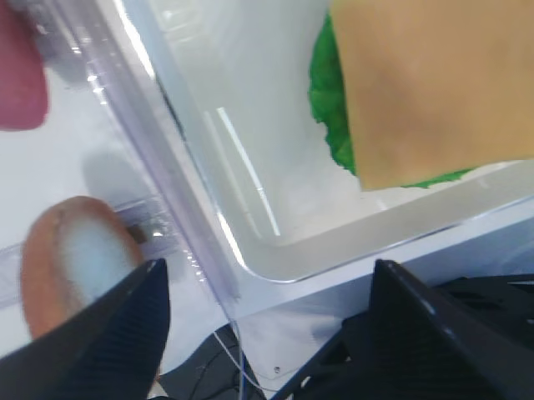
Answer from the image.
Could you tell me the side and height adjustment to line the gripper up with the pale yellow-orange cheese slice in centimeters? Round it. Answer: right by 7 and up by 5
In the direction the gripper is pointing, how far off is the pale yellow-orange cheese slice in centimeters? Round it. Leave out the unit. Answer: 8
